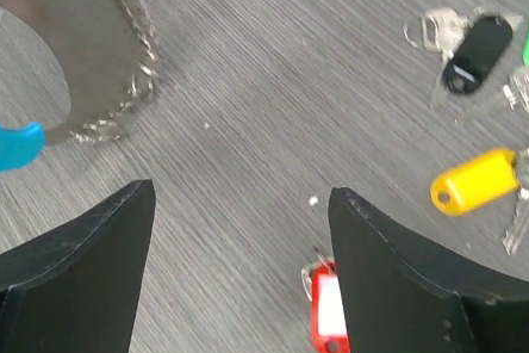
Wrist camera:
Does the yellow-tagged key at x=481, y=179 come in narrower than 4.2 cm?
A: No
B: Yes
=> B
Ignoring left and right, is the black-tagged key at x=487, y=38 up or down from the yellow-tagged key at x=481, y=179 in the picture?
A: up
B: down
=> A
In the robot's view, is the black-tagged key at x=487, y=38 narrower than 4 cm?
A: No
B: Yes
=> B
